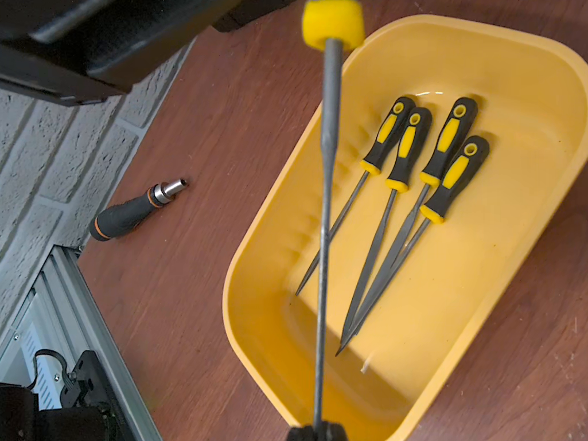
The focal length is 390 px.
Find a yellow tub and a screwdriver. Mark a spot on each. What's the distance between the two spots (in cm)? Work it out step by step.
Yellow tub: at (437, 59), depth: about 27.4 cm
Screwdriver: at (475, 147), depth: about 26.2 cm
Difference in the image plane: about 6.5 cm
Depth difference = 27.4 - 26.2 = 1.2 cm
Straight-line distance = sqrt(difference in the image plane^2 + depth difference^2) = sqrt(6.5^2 + 1.2^2) = 6.6 cm
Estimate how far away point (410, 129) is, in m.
0.29
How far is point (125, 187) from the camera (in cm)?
53.8
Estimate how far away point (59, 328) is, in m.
0.52
